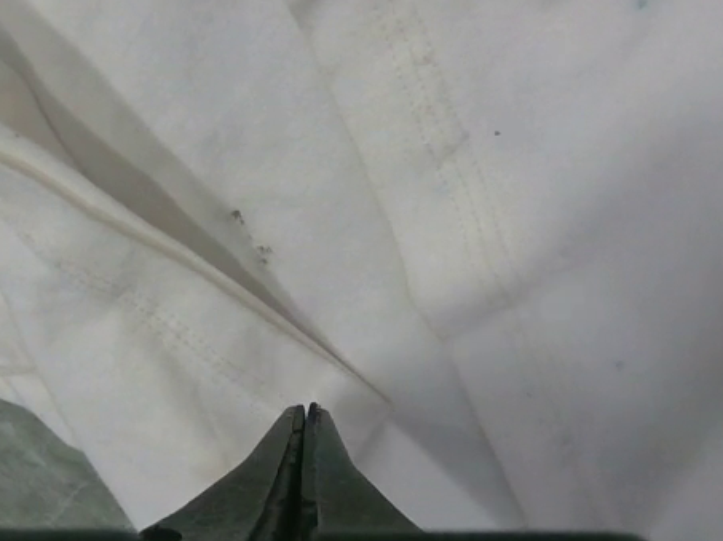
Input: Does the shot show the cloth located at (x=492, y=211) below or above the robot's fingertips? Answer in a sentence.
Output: The cloth located at (x=492, y=211) appears above the robot's fingertips in the shot.
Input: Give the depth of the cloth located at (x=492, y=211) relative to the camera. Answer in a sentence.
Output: The depth is 0.133 m.
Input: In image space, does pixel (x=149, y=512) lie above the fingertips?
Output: No.
